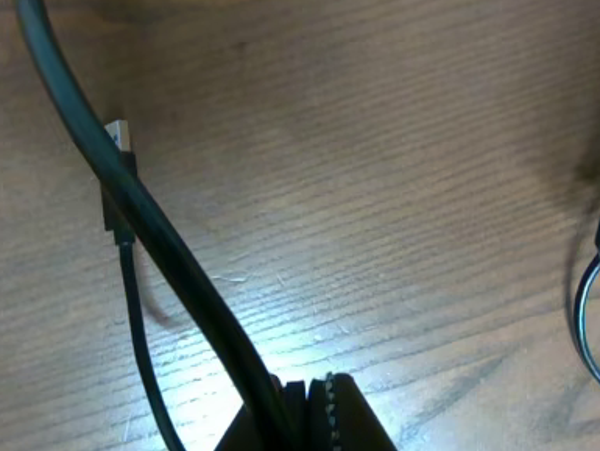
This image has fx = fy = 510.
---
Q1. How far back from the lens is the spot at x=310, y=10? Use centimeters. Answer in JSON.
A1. {"answer_cm": 20.3}

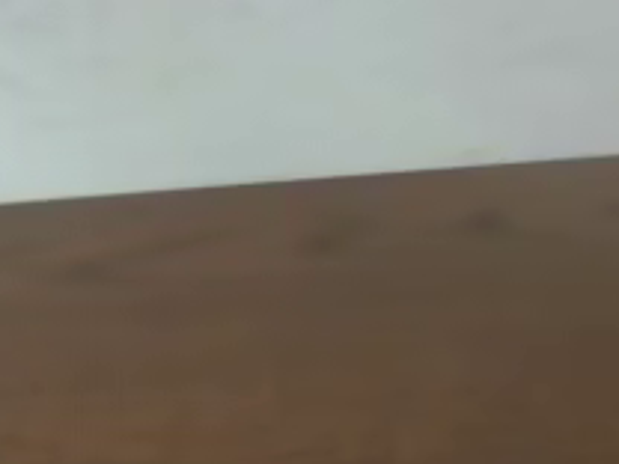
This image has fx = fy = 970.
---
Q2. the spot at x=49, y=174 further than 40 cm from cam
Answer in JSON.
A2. {"answer": true}

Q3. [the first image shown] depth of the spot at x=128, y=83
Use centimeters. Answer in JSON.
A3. {"answer_cm": 19.3}

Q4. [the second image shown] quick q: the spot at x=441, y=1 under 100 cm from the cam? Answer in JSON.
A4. {"answer": true}

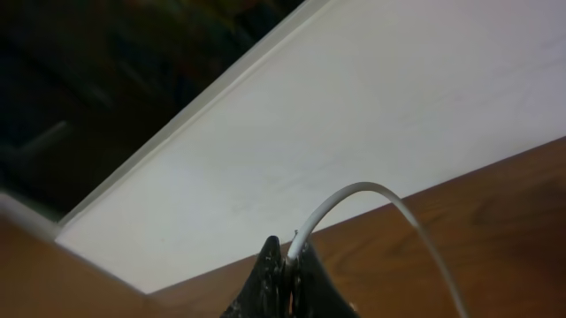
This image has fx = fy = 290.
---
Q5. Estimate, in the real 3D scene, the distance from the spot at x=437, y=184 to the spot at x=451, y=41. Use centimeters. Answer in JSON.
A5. {"answer_cm": 24.7}

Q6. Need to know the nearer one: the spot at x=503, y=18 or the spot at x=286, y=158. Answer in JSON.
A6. {"answer": "spot at x=503, y=18"}

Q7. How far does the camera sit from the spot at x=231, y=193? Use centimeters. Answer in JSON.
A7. {"answer_cm": 60.7}

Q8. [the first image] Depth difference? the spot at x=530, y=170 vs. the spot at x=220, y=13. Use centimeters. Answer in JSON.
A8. {"answer_cm": 3.1}

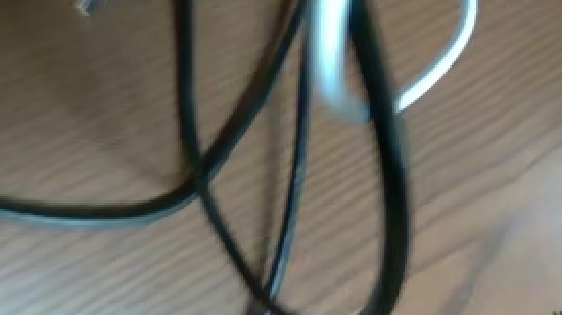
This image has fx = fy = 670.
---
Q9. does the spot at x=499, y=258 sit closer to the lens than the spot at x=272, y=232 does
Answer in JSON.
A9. {"answer": false}

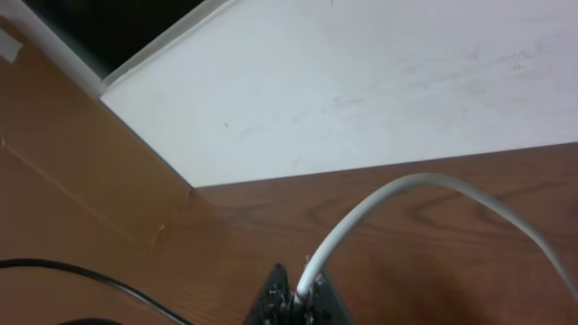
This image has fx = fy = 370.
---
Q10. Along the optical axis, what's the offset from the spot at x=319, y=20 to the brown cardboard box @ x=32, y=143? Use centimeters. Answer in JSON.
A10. {"answer_cm": 33.0}

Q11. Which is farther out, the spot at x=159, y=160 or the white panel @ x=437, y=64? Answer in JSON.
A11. {"answer": "spot at x=159, y=160"}

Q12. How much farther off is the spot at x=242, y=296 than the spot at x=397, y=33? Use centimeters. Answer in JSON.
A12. {"answer_cm": 16.1}

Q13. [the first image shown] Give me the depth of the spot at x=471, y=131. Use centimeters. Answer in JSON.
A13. {"answer_cm": 22.0}

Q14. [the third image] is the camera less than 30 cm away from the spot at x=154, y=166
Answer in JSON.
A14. {"answer": false}

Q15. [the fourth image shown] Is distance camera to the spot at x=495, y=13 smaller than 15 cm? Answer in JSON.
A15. {"answer": false}

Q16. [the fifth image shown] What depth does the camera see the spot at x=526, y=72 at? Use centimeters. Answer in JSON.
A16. {"answer_cm": 41.3}

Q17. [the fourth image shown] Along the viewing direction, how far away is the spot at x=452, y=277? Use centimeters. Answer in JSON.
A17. {"answer_cm": 27.5}

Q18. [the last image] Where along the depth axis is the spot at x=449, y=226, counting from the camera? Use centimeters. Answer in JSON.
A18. {"answer_cm": 47.0}

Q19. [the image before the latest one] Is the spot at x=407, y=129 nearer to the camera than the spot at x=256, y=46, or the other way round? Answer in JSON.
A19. {"answer": "spot at x=256, y=46"}

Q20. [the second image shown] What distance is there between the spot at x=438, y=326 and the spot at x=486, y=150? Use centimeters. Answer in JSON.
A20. {"answer_cm": 18.4}

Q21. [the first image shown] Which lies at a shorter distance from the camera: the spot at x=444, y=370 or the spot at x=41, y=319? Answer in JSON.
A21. {"answer": "spot at x=41, y=319"}

